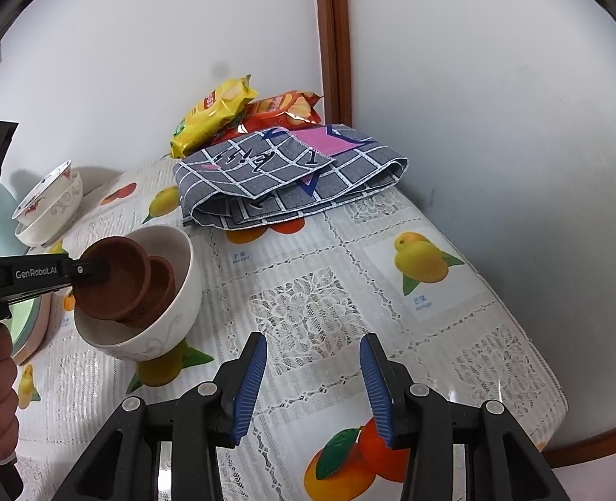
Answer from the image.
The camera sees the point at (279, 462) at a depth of 12 cm.
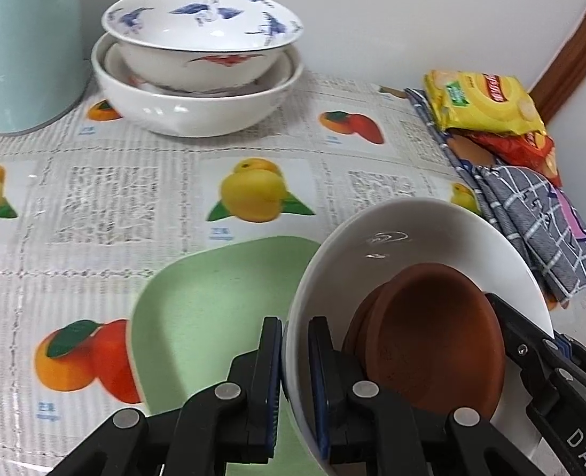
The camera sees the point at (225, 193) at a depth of 25 cm.
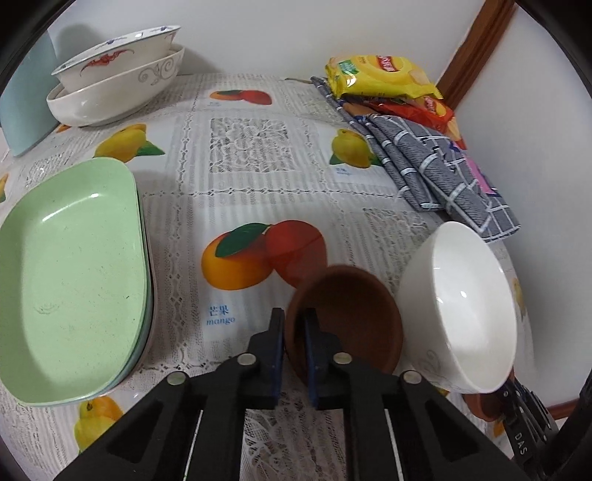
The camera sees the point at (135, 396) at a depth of 9 cm.
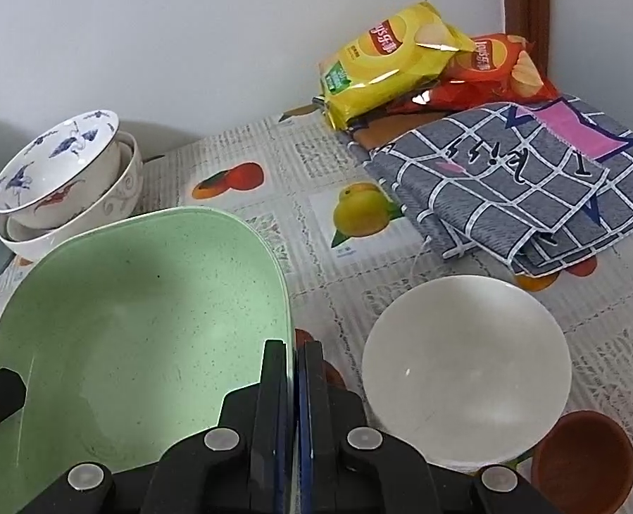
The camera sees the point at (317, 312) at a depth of 34 cm.
